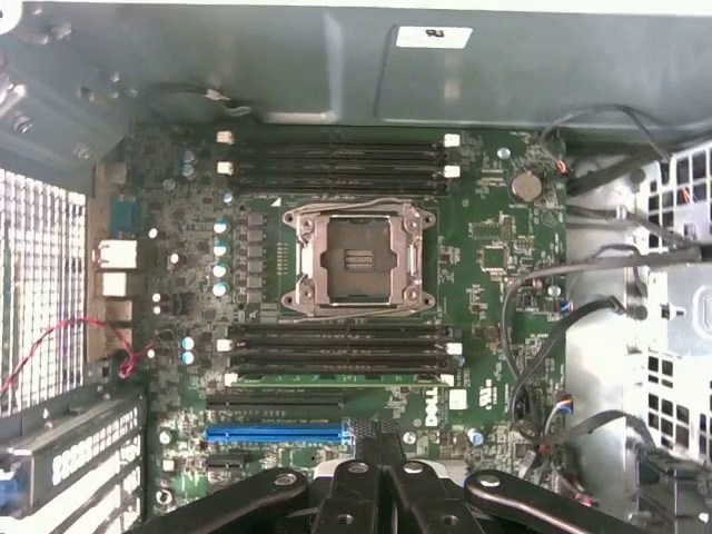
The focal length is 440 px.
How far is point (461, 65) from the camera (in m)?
0.218
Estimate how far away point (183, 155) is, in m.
0.298
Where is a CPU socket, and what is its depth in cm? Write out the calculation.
Pixel: (359, 250)
Endpoints: (296, 258), (421, 258)
Apparent size = 421 − 296 = 125 px
Physical size ≈ 8.4 cm
Distance = focal length × physical size / apparent size = 440 × 8.4 / 125 = 29.6 cm
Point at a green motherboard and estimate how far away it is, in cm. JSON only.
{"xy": [226, 194], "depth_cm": 29.4}
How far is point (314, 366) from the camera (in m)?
0.296
